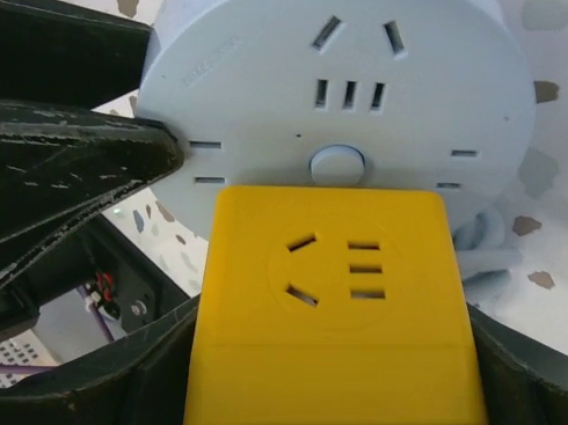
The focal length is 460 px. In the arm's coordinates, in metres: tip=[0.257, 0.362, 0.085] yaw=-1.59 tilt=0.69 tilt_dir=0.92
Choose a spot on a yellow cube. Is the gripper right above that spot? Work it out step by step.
Yellow cube: pixel (334, 359)
Spot straight below the gripper: (422, 213)
Error right in the picture ≈ 0.033 m (as if seen from straight overhead; perspective puts the point's pixel left of the landing spot)
Error up in the picture ≈ 0.023 m (as if seen from straight overhead; perspective puts the point's pixel below the landing spot)
Picture right, in the arm's axes = (cos(yaw), sin(yaw)) = (cos(-1.59), sin(-1.59)) = (-0.019, -1.000)
Picture up, in the arm's axes = (-sin(yaw), cos(yaw)) = (1.000, -0.019)
Move = error right × picture right + error up × picture up = 0.033 × (-0.019, -1.000) + 0.023 × (1.000, -0.019) = (0.022, -0.033) m
Target = tip + move = (0.257, 0.362) + (0.022, -0.033) = (0.279, 0.329) m
Distance to move = √(0.022² + (-0.033)²) = 0.040 m
Lined up (within 0.02 m)? 0.040 ≥ 0.02, so no
